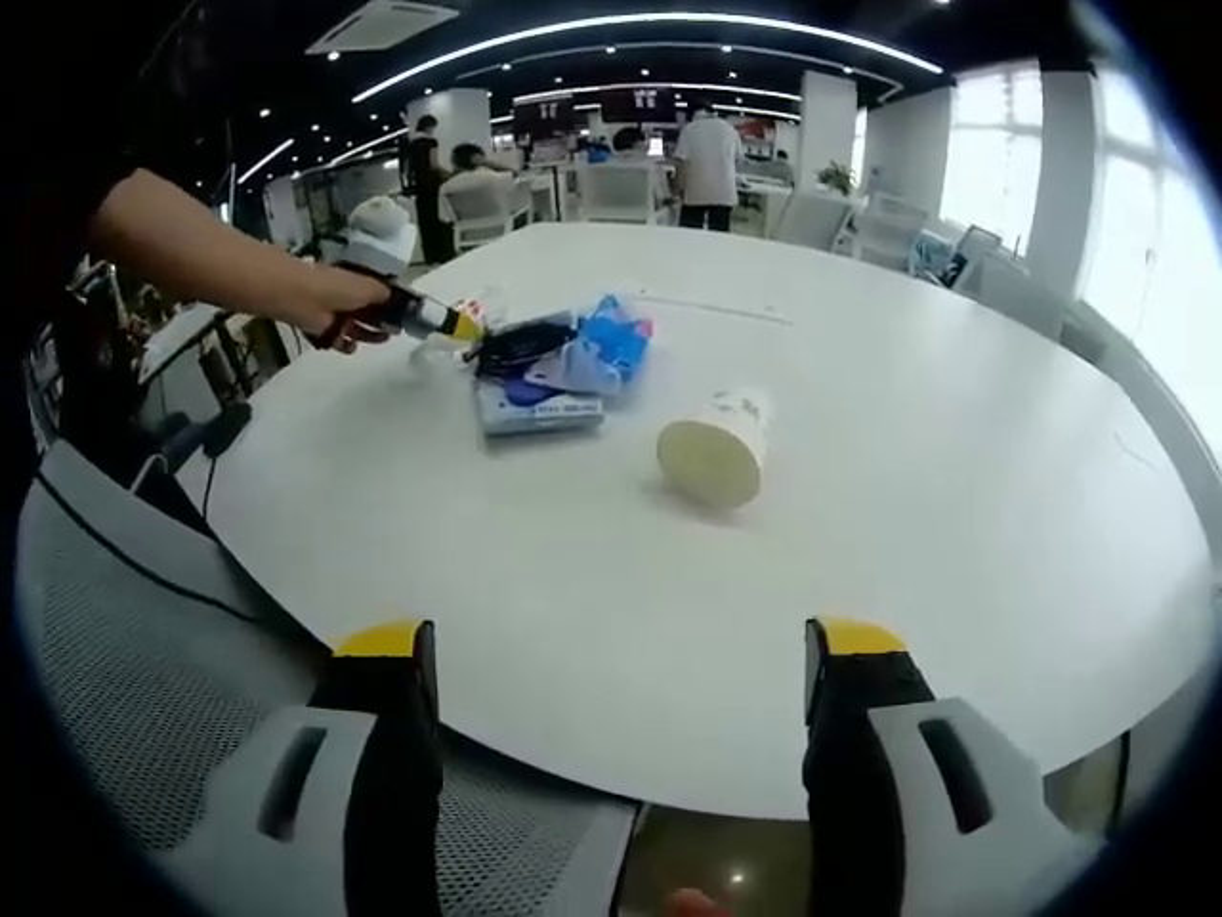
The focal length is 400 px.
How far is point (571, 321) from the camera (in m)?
0.471
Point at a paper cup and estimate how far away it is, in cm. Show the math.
Position in the image: (711, 453)
Opposite edges: (660, 439), (764, 452)
Apparent size = √((764 - 660)² + (452 - 439)²) = 105 px
Real size ≈ 7.1 cm
Depth = focal length · real size / apparent size = 400 · 7.1 / 105 = 27.0 cm
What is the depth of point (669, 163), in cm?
221.1
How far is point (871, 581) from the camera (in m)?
0.223
